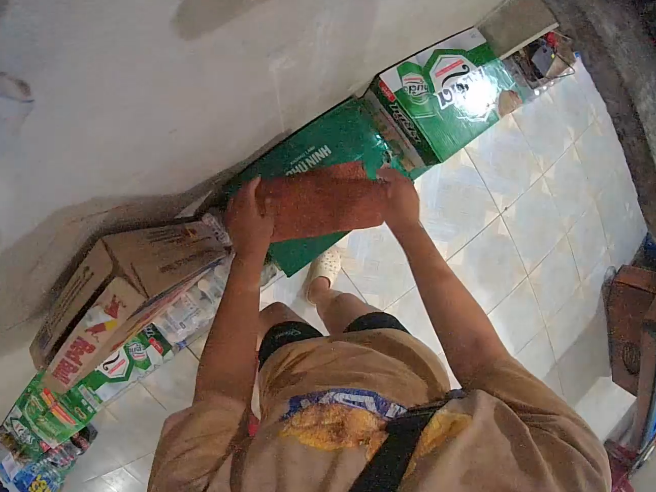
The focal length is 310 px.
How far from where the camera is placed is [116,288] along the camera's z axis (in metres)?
0.292

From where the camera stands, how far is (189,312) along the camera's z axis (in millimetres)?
717

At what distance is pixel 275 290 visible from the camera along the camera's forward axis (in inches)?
50.93

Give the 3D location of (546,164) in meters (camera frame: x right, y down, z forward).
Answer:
(1.221, -0.458, 1.378)

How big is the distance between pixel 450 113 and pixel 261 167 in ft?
1.449

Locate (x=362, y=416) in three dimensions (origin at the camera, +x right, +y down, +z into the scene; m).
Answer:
(0.035, 0.166, 0.269)

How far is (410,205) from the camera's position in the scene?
0.526 m

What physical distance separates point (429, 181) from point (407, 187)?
0.915 m

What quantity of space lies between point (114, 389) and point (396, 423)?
938 mm

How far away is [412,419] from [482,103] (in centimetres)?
69.1

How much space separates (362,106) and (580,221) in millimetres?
1631

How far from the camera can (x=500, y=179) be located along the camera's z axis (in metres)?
1.386

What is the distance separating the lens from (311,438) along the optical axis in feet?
0.749

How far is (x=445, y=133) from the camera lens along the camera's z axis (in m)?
0.632

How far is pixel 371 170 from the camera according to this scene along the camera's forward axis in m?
0.678

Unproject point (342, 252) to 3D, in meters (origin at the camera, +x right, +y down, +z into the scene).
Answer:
(0.060, 0.026, 1.287)

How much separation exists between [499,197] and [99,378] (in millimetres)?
1848

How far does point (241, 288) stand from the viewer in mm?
450
